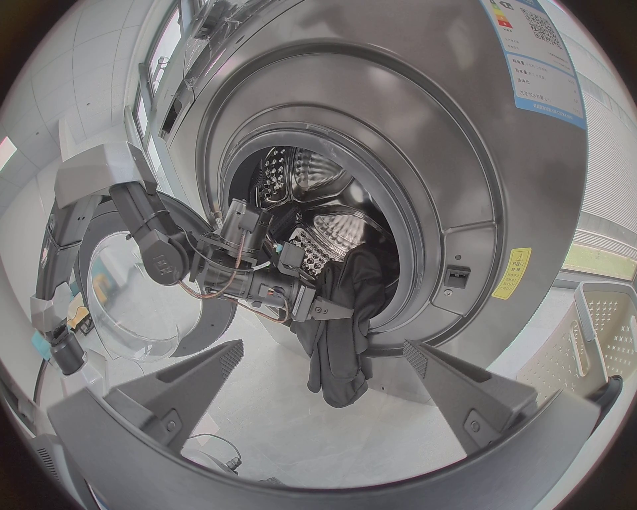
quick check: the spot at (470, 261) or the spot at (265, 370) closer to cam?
spot at (470, 261)

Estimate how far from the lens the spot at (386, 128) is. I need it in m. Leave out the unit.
0.101

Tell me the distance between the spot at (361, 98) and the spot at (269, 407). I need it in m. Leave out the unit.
0.711

